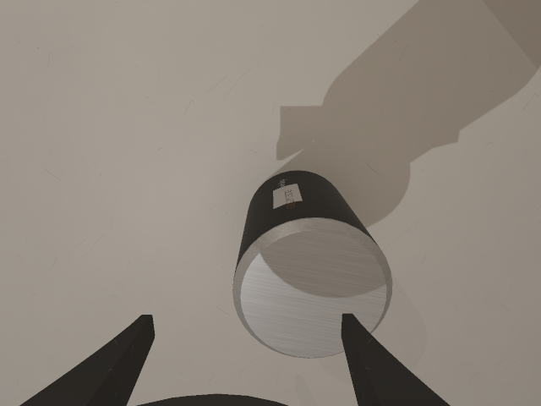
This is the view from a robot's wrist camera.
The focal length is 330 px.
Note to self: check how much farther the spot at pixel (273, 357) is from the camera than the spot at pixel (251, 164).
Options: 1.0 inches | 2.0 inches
2.0 inches
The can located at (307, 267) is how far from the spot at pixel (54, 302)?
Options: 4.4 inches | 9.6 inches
9.6 inches
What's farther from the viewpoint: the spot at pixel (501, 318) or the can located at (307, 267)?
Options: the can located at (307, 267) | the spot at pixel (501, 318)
the spot at pixel (501, 318)
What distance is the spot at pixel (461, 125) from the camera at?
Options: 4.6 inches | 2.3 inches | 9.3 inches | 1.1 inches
9.3 inches
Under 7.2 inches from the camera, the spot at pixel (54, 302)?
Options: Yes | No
No
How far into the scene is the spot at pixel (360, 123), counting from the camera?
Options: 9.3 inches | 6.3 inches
9.3 inches
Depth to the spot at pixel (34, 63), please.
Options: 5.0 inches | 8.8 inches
8.8 inches
